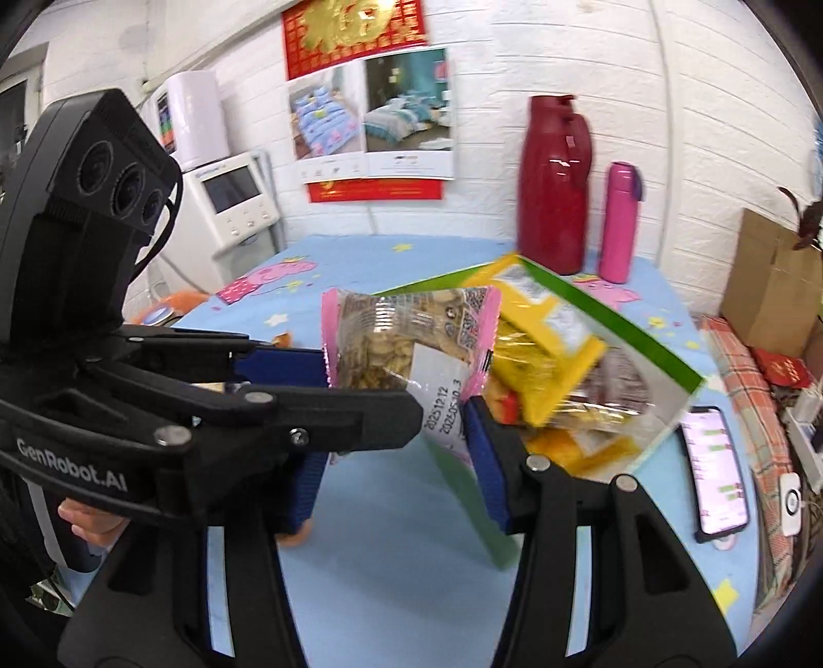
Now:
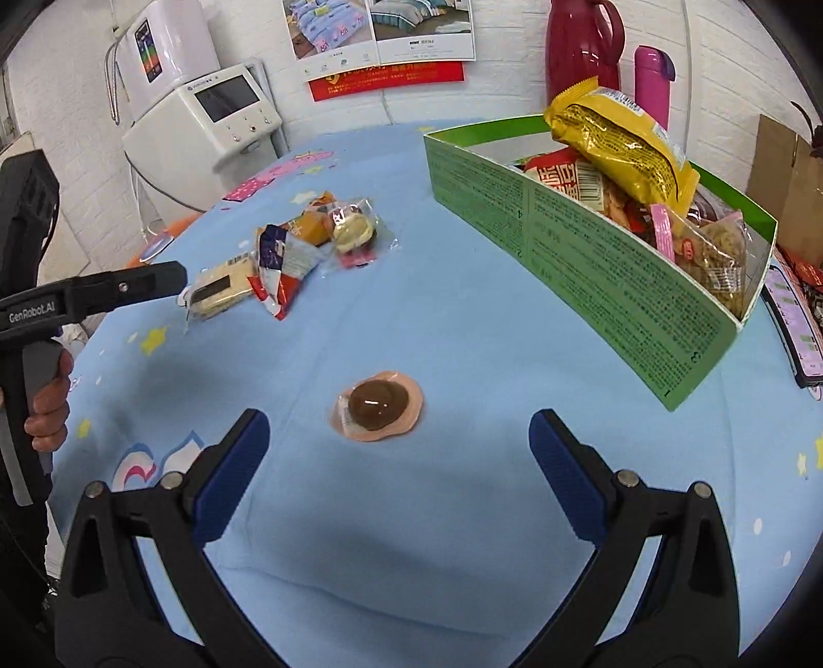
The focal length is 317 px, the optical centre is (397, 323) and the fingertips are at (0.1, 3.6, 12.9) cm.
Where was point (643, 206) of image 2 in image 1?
[519, 400]
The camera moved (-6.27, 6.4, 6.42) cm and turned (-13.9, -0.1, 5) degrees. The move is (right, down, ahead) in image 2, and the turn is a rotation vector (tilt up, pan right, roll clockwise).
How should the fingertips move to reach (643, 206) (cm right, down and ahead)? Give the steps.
Same point in image 1: (519, 400)
Lens distortion: too large to triangulate
Estimated depth ≈ 13.4 cm
Right of the camera ≈ 14.4 cm
Down from the camera ≈ -6.8 cm
Offset = (right, down, depth) − fingertips = (14.4, -6.8, 13.4) − (0.1, 3.6, 12.9) = (14.3, -10.4, 0.5) cm
Between the fingers? no
